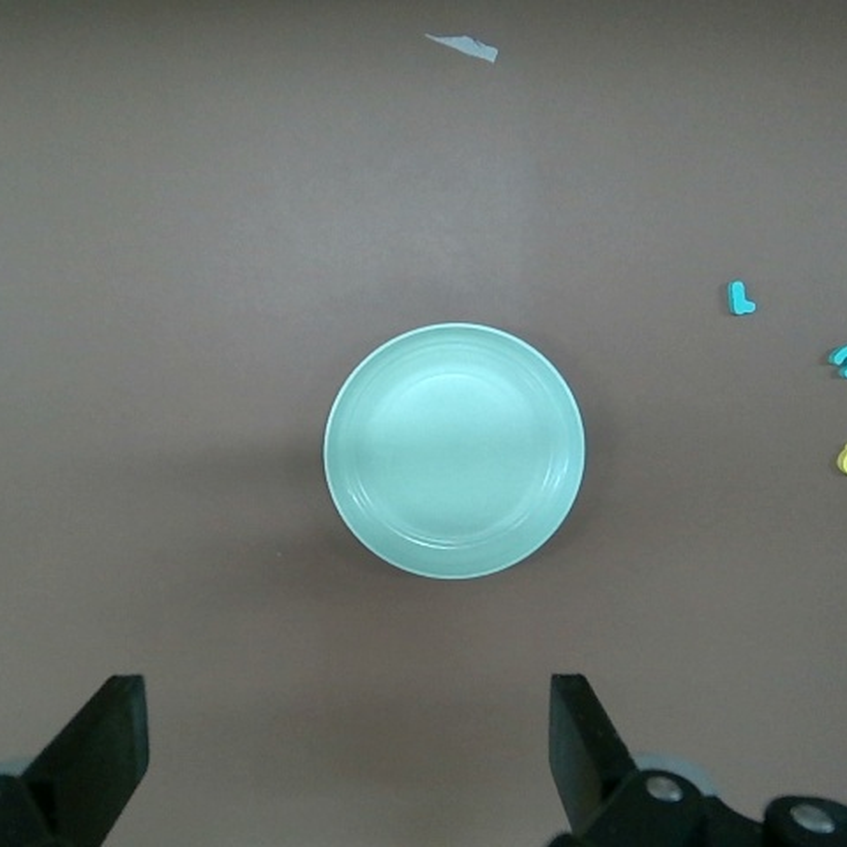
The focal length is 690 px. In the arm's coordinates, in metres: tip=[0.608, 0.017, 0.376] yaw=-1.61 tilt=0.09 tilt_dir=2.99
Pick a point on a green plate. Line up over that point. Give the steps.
Green plate: at (452, 431)
Where the gripper would land: (385, 425)
Gap right in the picture ≈ 0.052 m
Gap up in the picture ≈ -0.006 m
Picture right, in the arm's axes = (cos(yaw), sin(yaw)) = (cos(-1.61), sin(-1.61)) = (-0.039, -0.999)
Picture up, in the arm's axes = (-sin(yaw), cos(yaw)) = (0.999, -0.039)
Move = gap right × picture right + gap up × picture up = 0.052 × (-0.039, -0.999) + (-0.006) × (0.999, -0.039) = (-0.008, -0.052) m
Goal = tip + move = (0.608, 0.017) + (-0.008, -0.052) = (0.600, -0.035) m
Length of the move = √((-0.008)² + (-0.052)²) = 0.053 m
Lined up to begin with (within 0.02 m)? 0.053 ≥ 0.02, so no
